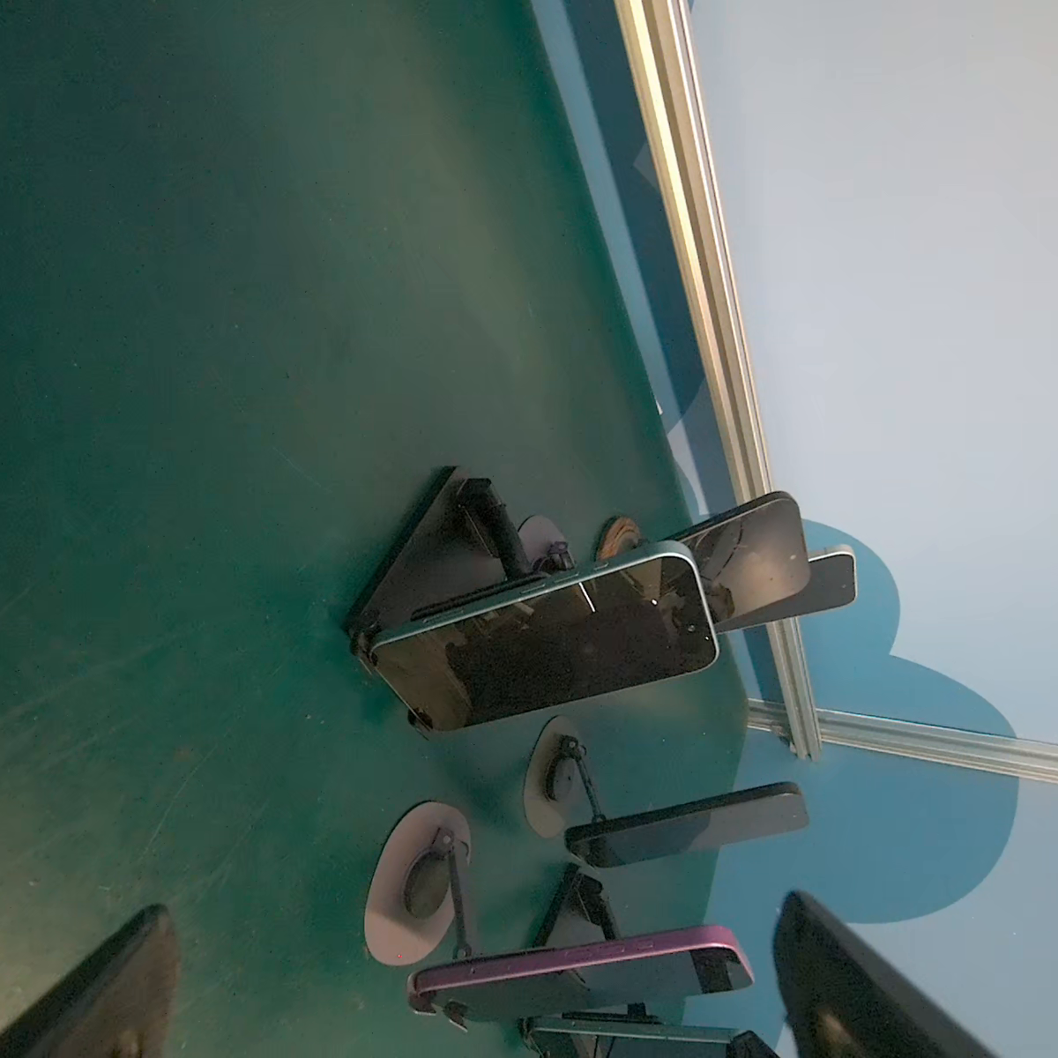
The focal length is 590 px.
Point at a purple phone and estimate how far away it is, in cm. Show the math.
Pixel: (677, 964)
Edges: (409, 1002), (744, 954)
Apparent span = √((744 − 409)² + (1002 − 954)²) = 338 px
Real span ≈ 15.2 cm
Distance = focal length × real span ÷ apparent span = 590 × 15.2 ÷ 338 = 26.5 cm
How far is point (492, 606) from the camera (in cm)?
24.6
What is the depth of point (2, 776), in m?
0.181
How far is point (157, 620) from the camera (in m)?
0.215
